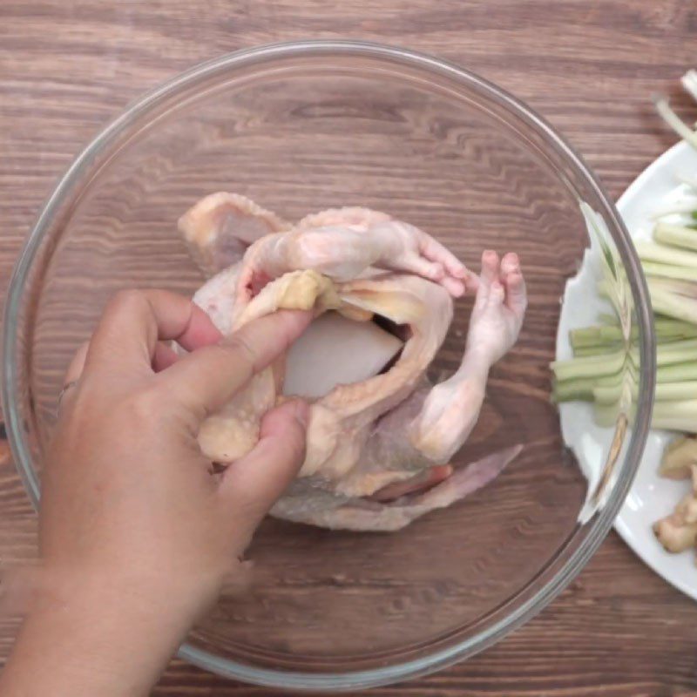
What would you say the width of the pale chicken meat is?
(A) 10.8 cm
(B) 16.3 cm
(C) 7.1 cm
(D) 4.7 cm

(B)

